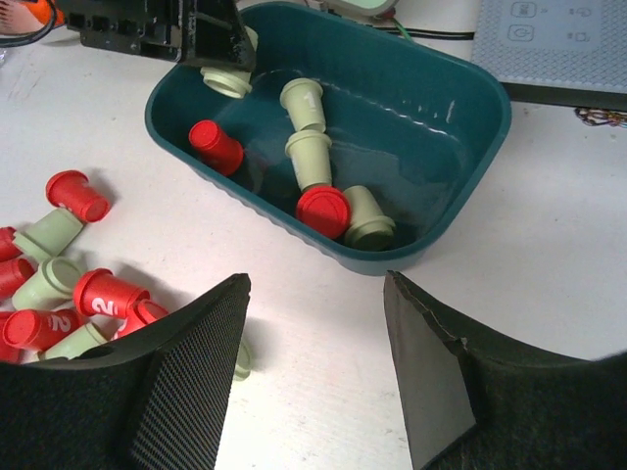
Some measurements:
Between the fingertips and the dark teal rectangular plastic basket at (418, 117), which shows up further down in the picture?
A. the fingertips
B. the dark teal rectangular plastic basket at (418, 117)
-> A. the fingertips
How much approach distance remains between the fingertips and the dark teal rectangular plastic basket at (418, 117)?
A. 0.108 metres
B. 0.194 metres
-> B. 0.194 metres
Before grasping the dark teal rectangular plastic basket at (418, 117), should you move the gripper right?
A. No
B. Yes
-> B. Yes
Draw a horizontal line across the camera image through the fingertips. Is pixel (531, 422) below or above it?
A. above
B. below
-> B. below
